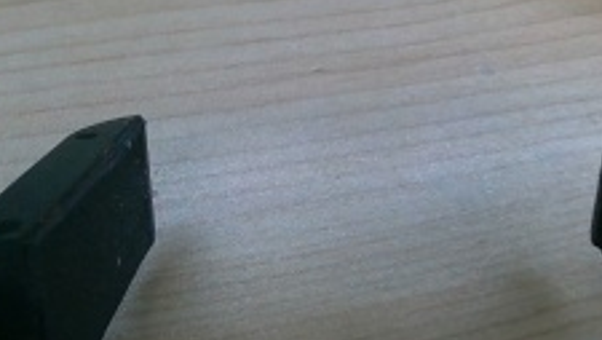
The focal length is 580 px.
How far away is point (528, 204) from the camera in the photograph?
11.6 cm

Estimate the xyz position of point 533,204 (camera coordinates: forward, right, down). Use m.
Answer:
(0.116, 0.047, 0.007)

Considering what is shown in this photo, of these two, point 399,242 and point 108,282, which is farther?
point 399,242

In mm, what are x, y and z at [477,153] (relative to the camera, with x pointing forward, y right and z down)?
(120, 37, -3)

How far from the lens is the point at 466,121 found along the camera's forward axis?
0.123m

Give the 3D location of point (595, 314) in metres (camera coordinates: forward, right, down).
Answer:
(0.107, 0.054, 0.026)

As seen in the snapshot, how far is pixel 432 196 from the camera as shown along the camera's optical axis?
0.116m

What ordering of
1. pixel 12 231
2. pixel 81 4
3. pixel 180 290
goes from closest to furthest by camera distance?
pixel 12 231
pixel 180 290
pixel 81 4

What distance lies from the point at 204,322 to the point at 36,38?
0.244 ft

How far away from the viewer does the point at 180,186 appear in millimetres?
116

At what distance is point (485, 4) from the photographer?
13.7 cm

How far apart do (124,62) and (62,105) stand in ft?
0.052

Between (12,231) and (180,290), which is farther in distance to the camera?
(180,290)

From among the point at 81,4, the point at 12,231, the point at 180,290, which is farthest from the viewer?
the point at 81,4

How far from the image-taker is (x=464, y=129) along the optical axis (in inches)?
4.83

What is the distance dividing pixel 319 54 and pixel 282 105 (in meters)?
0.016

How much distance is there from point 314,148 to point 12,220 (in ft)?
0.215

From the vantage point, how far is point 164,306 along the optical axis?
106mm

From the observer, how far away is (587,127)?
12.4 cm

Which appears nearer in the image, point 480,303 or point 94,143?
point 94,143

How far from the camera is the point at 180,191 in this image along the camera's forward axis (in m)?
0.116

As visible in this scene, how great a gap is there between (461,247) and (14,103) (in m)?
0.096

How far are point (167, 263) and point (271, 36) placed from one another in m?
0.056
